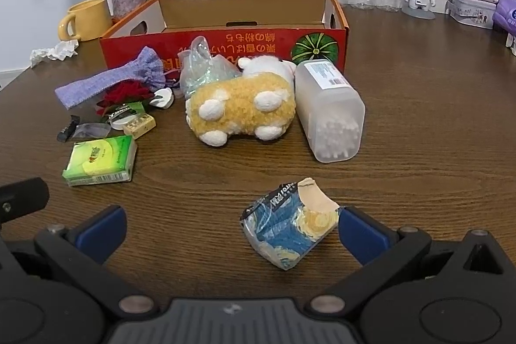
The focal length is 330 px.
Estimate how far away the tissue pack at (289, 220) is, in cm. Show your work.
Real size ≈ 4.9 cm
Edge pixels: (265, 195), (314, 246)
Size in pixels = √((314 - 265)² + (246 - 195)²) = 71 px
Distance from the camera = focal length · real size / size in pixels = 330 · 4.9 / 71 = 22.8 cm
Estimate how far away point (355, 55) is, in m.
0.46
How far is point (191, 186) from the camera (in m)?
0.28
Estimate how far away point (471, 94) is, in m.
0.35
